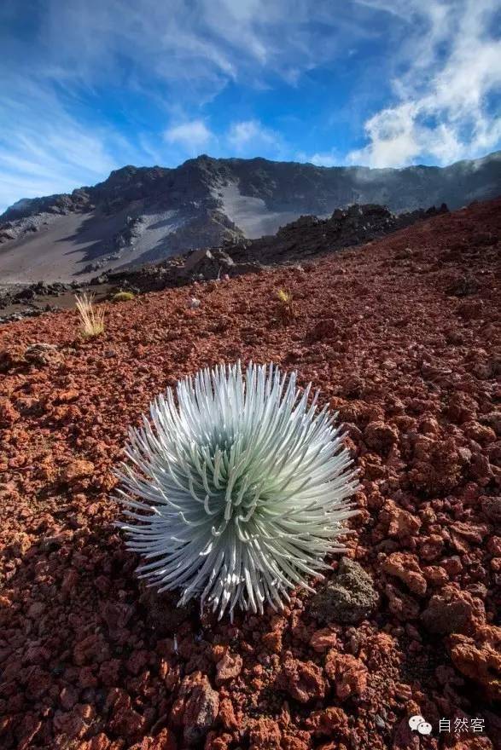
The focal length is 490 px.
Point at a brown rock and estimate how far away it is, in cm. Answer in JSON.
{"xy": [453, 612], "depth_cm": 74.9}
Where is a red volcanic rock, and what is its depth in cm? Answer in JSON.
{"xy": [195, 707], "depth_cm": 67.5}
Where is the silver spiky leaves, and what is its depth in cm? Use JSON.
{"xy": [235, 487], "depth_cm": 84.0}
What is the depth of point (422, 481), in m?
1.004
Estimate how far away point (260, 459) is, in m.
0.828
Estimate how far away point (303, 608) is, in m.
0.800
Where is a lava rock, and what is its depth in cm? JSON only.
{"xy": [346, 596], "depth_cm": 78.4}
